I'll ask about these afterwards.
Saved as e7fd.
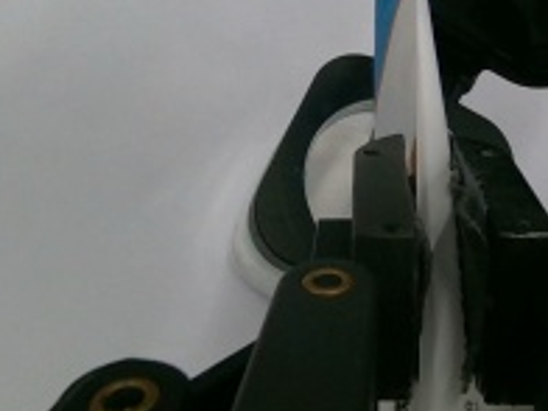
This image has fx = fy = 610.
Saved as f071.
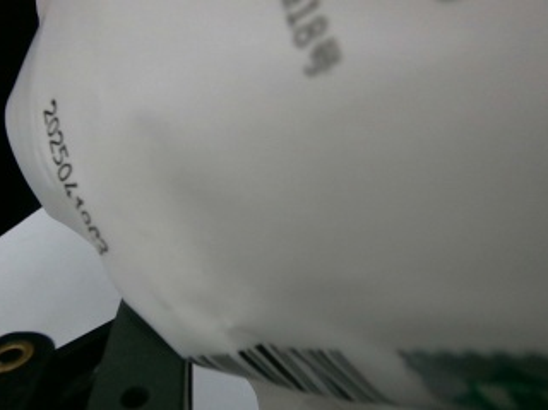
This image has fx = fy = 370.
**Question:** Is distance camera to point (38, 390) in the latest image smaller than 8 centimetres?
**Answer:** yes

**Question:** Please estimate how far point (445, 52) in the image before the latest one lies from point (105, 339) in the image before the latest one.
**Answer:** It comes to 16.1 centimetres.

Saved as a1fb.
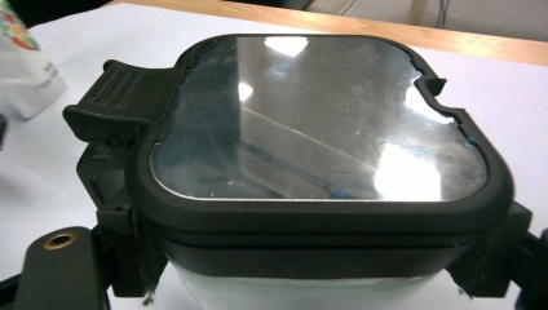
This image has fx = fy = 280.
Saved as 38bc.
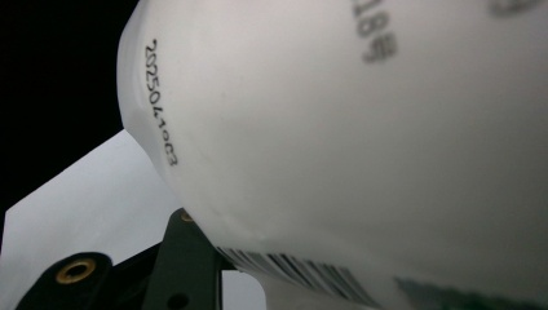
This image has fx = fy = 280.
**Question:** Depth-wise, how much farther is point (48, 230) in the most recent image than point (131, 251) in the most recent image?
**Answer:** Around 5.2 centimetres deeper.

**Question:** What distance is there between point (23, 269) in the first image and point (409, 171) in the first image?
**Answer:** My estimate is 18.3 centimetres.

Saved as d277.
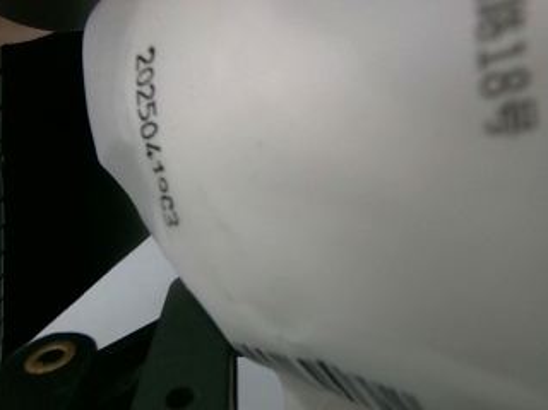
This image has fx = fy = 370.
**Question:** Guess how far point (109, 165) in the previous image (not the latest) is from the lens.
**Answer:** Roughly 28.6 centimetres from the viewpoint.

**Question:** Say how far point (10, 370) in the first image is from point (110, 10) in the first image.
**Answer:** It's about 14.9 centimetres.

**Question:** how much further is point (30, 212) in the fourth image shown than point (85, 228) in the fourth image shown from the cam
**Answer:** Depth difference is 4.8 centimetres.

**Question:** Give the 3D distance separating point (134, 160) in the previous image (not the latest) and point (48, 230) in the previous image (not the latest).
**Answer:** Around 9.1 centimetres.

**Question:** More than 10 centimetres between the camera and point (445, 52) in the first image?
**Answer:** yes

